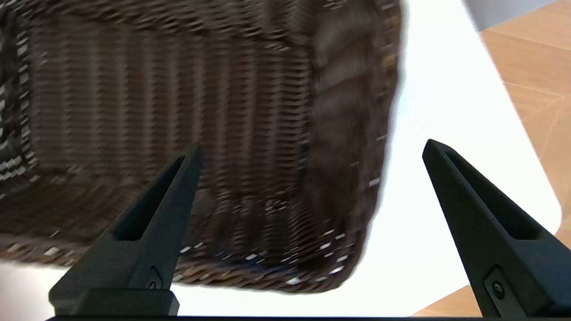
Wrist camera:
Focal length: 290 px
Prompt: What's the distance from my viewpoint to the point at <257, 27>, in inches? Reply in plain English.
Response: From the lens, the point at <257, 27> is about 9.7 in away.

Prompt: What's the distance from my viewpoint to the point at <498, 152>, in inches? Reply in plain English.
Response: From the lens, the point at <498, 152> is about 10.6 in away.

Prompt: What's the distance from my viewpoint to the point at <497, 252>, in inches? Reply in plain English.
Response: From the lens, the point at <497, 252> is about 3.1 in away.

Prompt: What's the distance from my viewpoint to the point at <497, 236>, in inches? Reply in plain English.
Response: From the lens, the point at <497, 236> is about 3.1 in away.

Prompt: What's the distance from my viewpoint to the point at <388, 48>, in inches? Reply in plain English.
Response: From the lens, the point at <388, 48> is about 6.8 in away.

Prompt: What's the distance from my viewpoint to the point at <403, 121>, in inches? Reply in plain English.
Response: From the lens, the point at <403, 121> is about 10.4 in away.

